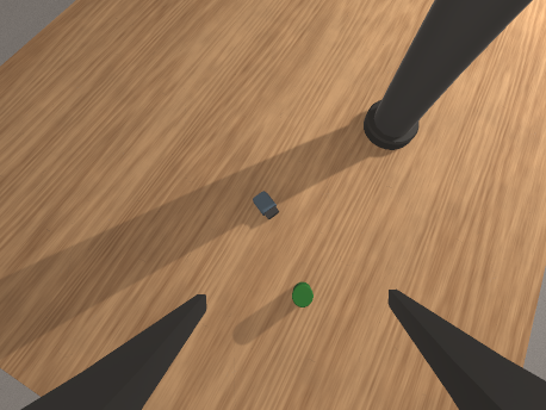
what correction lines the end effector up with the plug? horizontal and vertical -> 47mm to the left and 27mm up.
Does the hand's line of travel pass the cylinder at a distance of 40mm or less? -> no
Could you estimate how far the plug is from the camera? -> About 326mm from the camera.
On which side, left or right, of the fingers is the surface at x=532, y=291? -> That's right.
What's the depth to the cylinder? -> Close to 271mm.
